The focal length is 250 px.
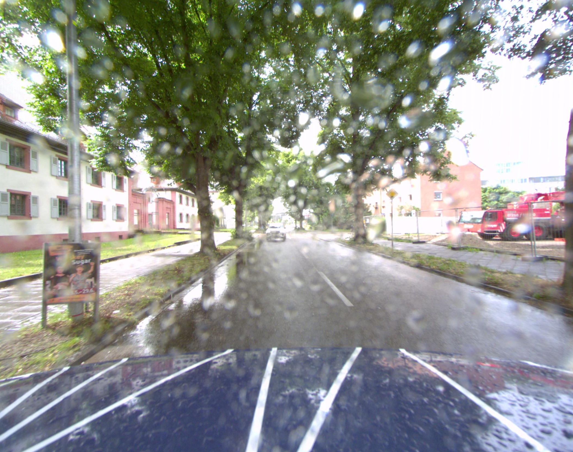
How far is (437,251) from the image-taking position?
13.1 metres

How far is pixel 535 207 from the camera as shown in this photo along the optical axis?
8659 millimetres

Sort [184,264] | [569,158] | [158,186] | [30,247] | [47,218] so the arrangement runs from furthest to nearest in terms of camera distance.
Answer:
1. [158,186]
2. [47,218]
3. [30,247]
4. [184,264]
5. [569,158]

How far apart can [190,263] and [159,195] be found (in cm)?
3254

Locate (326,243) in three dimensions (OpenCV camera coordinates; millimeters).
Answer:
(3078, 1342, 19612)

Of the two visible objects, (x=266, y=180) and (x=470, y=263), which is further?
(x=266, y=180)

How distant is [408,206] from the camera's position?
3856 centimetres

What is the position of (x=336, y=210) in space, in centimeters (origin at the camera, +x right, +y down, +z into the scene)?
(901, -286, 4587)

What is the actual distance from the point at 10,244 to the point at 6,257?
330 centimetres

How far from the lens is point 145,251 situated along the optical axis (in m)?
12.6

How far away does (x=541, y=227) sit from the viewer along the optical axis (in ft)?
28.1

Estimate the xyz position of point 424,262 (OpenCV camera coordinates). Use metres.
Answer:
(5.27, 1.40, 9.85)

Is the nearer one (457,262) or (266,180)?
(457,262)

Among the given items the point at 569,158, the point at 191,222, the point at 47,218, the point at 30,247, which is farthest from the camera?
the point at 191,222

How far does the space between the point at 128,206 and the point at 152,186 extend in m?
13.0

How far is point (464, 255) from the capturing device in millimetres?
11521

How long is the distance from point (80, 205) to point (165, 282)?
18.0 metres

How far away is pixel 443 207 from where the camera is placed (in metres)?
39.0

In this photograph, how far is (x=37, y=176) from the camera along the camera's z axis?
49.9 ft

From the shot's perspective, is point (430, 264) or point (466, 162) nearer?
point (430, 264)

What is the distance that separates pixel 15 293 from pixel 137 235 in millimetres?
21395

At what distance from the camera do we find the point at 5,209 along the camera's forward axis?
13.3 m

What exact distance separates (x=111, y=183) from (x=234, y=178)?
40.7ft
